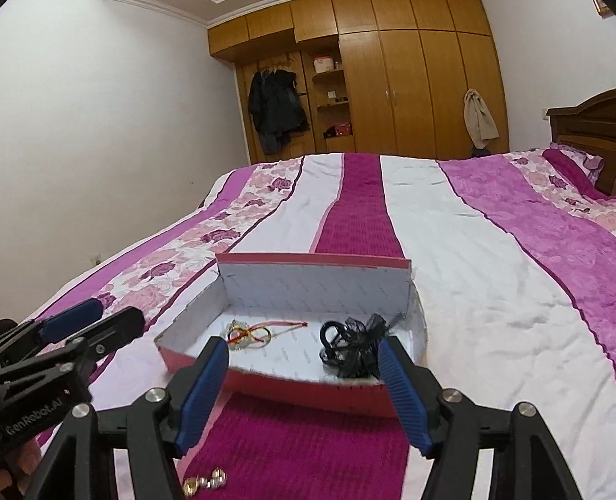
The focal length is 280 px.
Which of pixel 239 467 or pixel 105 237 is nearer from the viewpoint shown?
pixel 239 467

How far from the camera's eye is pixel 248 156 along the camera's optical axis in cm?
337.2

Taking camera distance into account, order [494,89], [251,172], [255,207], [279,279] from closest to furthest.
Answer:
1. [279,279]
2. [255,207]
3. [251,172]
4. [494,89]

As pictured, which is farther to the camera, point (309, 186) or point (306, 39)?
point (306, 39)

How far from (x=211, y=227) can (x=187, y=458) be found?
0.725 meters

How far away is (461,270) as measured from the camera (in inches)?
16.05

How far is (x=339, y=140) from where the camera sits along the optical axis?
8.875 ft

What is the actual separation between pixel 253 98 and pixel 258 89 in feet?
0.428

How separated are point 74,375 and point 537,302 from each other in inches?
18.97

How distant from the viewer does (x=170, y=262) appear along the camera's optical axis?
0.588 meters

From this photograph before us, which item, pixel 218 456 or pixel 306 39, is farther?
pixel 306 39

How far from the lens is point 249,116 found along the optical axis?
10.390 ft

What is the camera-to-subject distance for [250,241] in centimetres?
66.3

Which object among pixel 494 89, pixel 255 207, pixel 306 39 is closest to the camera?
pixel 255 207

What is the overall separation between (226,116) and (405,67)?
1997 millimetres

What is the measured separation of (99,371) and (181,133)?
7.945ft

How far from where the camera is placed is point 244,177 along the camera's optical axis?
1349 mm

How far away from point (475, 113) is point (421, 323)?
2.650 meters

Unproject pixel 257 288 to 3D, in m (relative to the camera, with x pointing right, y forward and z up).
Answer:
(-0.072, 0.389, -0.055)

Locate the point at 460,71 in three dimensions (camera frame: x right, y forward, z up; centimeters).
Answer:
(144.3, 193.5, 171.8)

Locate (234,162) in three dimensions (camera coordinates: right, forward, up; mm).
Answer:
(-842, 3060, 1029)

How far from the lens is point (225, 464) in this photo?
17.2 cm

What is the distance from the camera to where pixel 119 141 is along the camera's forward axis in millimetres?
1546
